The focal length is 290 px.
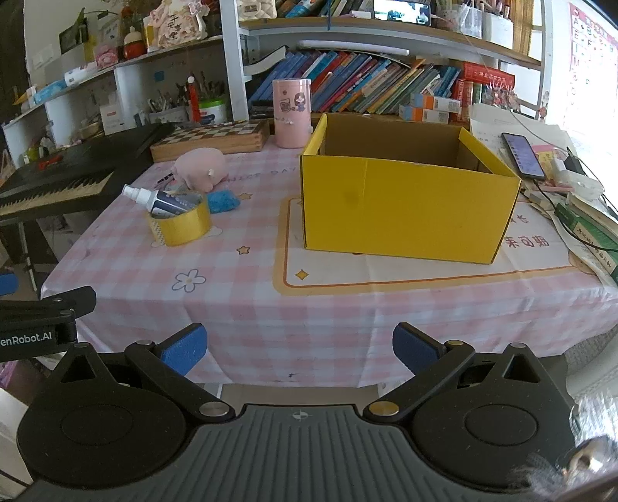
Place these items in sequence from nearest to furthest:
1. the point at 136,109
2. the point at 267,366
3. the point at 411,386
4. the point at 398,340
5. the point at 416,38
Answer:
the point at 411,386 < the point at 398,340 < the point at 267,366 < the point at 416,38 < the point at 136,109

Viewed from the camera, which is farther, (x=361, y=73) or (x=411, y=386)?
(x=361, y=73)

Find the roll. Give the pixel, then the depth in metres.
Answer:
(180, 224), 0.348 metres

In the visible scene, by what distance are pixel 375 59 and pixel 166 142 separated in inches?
23.96

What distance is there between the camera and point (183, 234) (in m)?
0.356

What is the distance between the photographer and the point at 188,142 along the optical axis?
24.03 inches

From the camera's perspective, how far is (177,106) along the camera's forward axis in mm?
830

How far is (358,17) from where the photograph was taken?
21.03 inches

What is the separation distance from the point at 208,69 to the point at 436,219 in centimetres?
96.5

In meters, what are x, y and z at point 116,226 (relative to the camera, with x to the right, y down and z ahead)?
(-0.307, -0.051, 0.415)

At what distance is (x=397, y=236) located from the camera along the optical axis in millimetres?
304

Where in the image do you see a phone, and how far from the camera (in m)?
[523, 155], 0.477 m

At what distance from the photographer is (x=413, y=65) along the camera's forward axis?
0.647 metres

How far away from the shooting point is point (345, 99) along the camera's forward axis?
740 millimetres

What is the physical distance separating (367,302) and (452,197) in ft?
0.454

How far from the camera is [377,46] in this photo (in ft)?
2.011

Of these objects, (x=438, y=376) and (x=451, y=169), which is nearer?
(x=438, y=376)

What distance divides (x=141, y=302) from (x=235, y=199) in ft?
0.664

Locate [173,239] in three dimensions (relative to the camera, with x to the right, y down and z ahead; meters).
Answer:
(-0.164, -0.023, 0.354)
